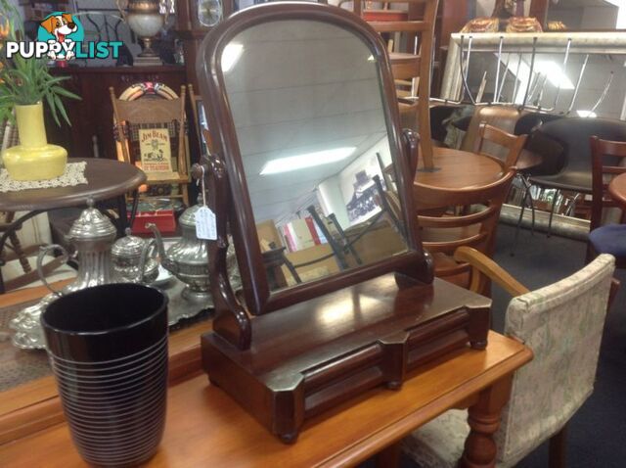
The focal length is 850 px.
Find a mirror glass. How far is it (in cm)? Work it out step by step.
Position in the image: (313, 149)
Edges: (286, 22), (338, 272)
Apparent span = √((338 − 286)² + (272 − 22)²) = 255 px
True span ≈ 51.4 cm
Distance = focal length × true span ÷ apparent span = 850 × 51.4 ÷ 255 = 171.3 cm
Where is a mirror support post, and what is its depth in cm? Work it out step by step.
Position in the image: (217, 256)
Edges: (209, 156), (235, 346)
Apparent span = √((235 − 209)² + (346 − 156)²) = 192 px
True span ≈ 35.4 cm
Distance = focal length × true span ÷ apparent span = 850 × 35.4 ÷ 192 = 156.7 cm
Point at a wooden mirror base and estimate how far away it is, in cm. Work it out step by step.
Position in the image: (342, 347)
Edges: (211, 382), (489, 302)
Apparent span = √((489 − 211)² + (382 − 302)²) = 289 px
True span ≈ 54.4 cm
Distance = focal length × true span ÷ apparent span = 850 × 54.4 ÷ 289 = 160.0 cm
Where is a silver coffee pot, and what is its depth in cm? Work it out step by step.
Position in the image: (89, 271)
Edges: (17, 346), (107, 218)
Apparent span = √((107 − 17)² + (346 − 218)²) = 156 px
True span ≈ 31.3 cm
Distance = focal length × true span ÷ apparent span = 850 × 31.3 ÷ 156 = 170.5 cm
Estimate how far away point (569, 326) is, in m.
1.895
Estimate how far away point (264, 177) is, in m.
1.636
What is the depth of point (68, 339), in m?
1.309
